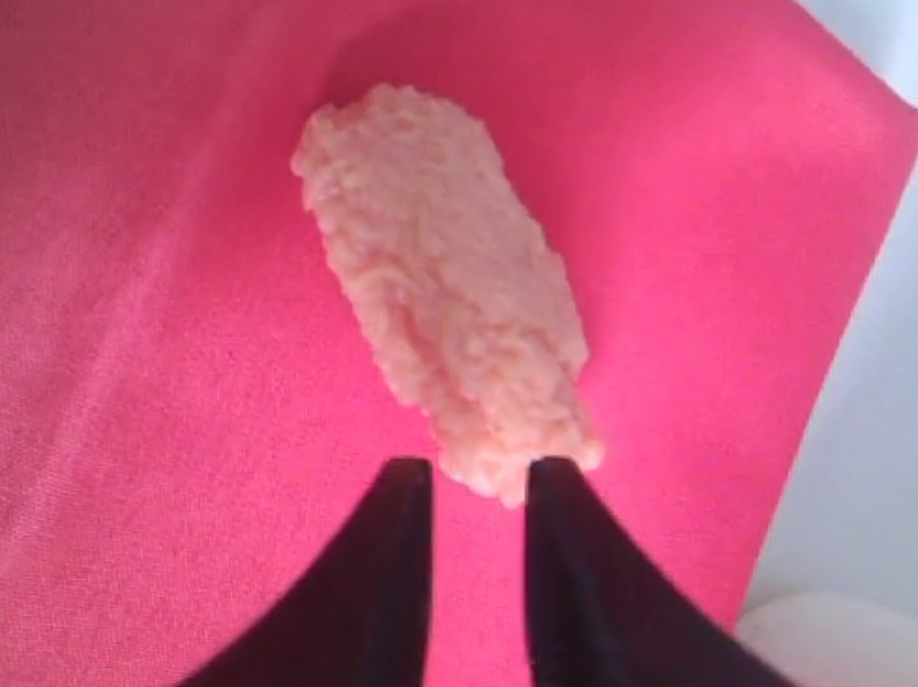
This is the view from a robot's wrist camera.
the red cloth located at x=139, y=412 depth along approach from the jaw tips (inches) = 0.7
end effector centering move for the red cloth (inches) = left 1.9, then up 0.2
